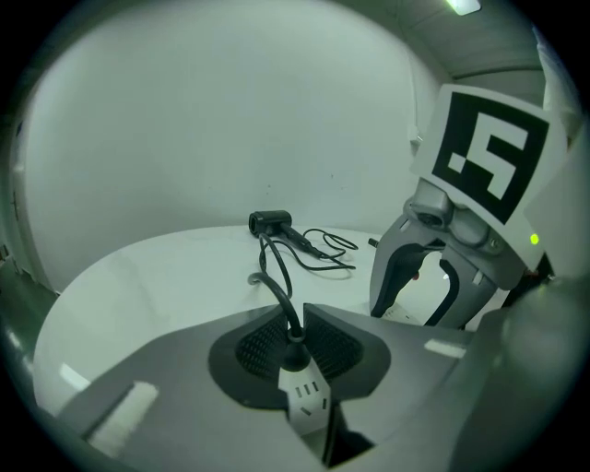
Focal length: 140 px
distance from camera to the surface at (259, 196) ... 46.0 cm
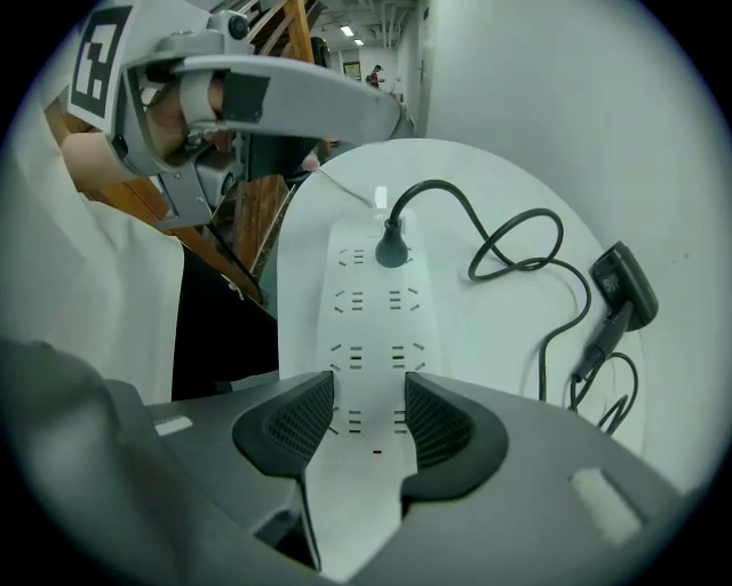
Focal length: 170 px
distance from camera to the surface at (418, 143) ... 30.0 cm
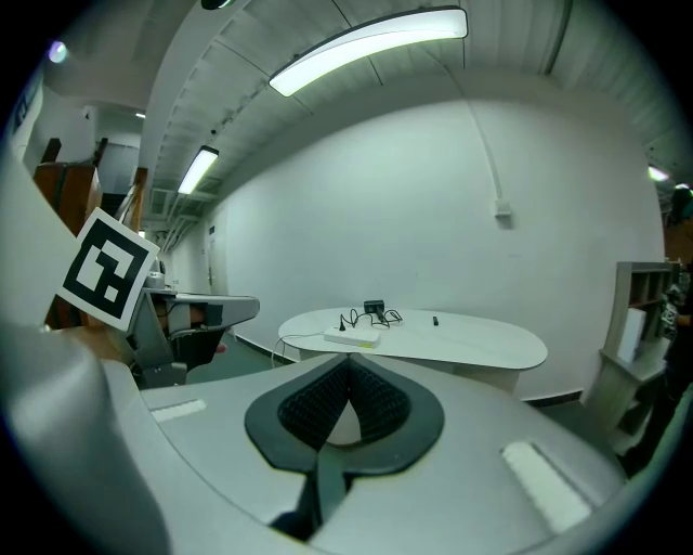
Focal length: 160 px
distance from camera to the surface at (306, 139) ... 115.7 cm
